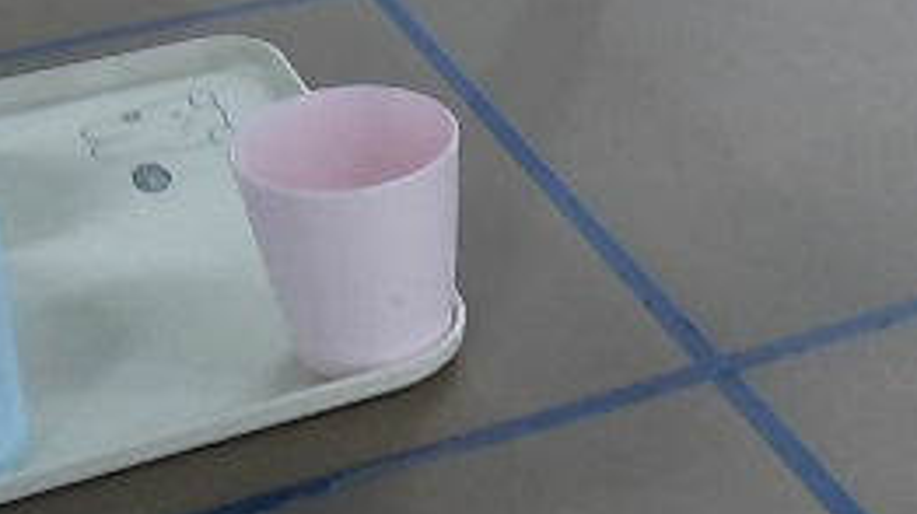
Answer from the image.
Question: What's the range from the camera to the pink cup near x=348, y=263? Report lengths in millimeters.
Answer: 534

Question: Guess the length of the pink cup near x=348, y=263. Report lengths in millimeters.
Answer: 97

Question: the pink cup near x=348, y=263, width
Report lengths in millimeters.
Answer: 67

